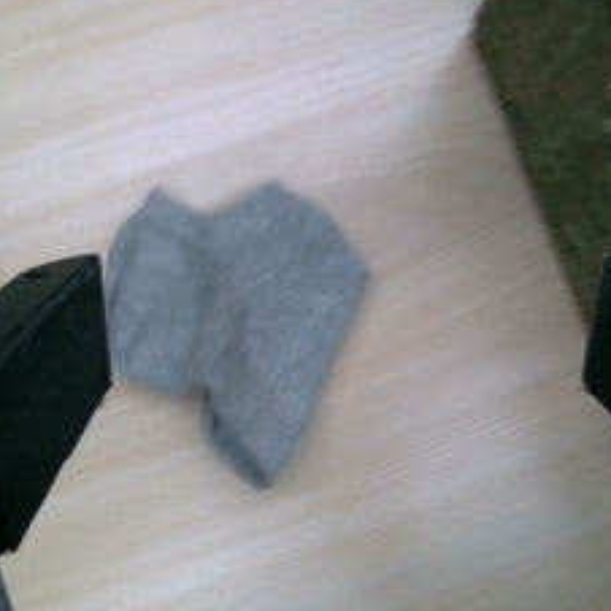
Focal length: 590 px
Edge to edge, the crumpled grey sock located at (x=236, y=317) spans 9.2 cm.
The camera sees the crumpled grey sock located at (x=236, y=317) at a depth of 21.1 cm.
